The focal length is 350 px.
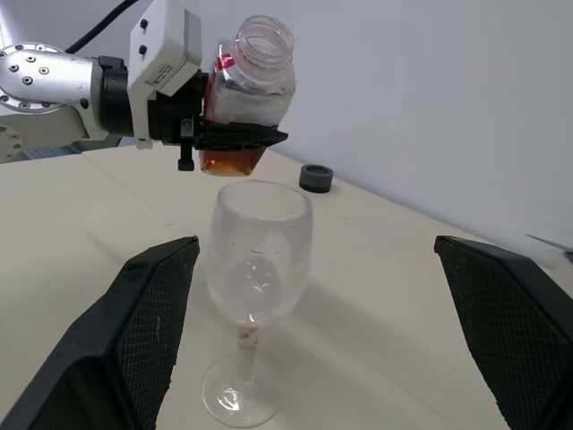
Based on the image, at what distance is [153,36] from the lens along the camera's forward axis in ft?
0.640

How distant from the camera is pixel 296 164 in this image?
771 mm

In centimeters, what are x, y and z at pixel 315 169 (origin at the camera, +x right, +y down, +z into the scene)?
(6.5, -8.9, 66.5)

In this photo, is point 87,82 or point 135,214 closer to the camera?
point 87,82

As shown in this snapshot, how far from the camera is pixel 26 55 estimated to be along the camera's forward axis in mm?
229

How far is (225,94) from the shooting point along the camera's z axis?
217mm

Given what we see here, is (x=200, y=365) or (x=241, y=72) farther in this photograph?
(x=200, y=365)

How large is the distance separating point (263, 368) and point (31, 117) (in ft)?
0.850

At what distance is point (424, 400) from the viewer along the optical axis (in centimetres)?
30.2

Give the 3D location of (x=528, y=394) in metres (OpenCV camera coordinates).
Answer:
(0.046, 0.033, 0.065)

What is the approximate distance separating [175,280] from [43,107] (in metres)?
0.219

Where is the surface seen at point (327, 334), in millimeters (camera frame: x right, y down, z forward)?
(46, 118, 353)

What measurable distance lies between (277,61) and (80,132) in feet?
0.505

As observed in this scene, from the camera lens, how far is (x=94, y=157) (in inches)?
26.57

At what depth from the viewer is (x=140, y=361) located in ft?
0.213

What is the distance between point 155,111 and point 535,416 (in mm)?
241

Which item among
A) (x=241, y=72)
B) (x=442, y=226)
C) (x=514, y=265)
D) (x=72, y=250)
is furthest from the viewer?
(x=442, y=226)

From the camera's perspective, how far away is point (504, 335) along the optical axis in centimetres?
7.2

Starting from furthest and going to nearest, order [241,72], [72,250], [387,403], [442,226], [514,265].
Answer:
[442,226], [72,250], [387,403], [241,72], [514,265]

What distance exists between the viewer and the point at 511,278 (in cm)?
7.0

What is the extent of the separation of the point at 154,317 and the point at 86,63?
234 mm

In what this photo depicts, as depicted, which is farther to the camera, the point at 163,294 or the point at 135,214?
the point at 135,214

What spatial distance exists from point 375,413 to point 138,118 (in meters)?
0.289
